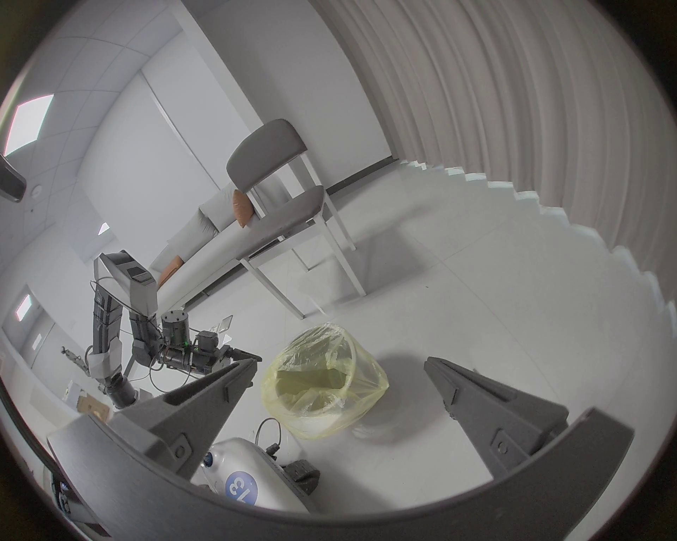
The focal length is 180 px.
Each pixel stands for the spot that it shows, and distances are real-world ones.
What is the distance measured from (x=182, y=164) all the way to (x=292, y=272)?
2.099 m

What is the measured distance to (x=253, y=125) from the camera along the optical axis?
109.4cm

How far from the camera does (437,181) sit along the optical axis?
123.8 cm

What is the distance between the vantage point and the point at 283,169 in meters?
1.337

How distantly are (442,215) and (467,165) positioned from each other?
1.823ft

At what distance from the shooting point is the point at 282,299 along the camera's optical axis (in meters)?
0.801

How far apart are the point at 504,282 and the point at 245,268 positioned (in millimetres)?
2045

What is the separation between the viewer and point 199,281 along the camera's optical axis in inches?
63.70

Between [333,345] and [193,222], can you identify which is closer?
[333,345]

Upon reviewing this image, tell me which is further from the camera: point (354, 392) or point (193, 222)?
point (193, 222)

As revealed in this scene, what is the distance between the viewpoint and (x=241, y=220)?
1328 millimetres

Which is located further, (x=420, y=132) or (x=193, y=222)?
(x=193, y=222)

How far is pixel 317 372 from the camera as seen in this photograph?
0.414m

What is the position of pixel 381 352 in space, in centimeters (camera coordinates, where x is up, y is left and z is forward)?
(-28.1, -14.9, 58.2)

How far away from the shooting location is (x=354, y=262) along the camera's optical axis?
3.329 feet

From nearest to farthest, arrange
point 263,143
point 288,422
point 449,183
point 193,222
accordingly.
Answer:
point 288,422 < point 263,143 < point 449,183 < point 193,222

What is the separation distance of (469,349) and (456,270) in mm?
326

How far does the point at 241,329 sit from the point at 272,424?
68.9 centimetres

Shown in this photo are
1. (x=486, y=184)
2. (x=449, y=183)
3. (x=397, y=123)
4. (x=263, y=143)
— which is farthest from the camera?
(x=397, y=123)

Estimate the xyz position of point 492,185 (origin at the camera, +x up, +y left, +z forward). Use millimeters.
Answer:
(544, -992, 885)

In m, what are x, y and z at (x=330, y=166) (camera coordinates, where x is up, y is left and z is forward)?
(1.274, 0.090, 2.053)

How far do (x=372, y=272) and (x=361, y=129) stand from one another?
1946 mm

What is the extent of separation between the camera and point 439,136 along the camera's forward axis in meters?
1.096
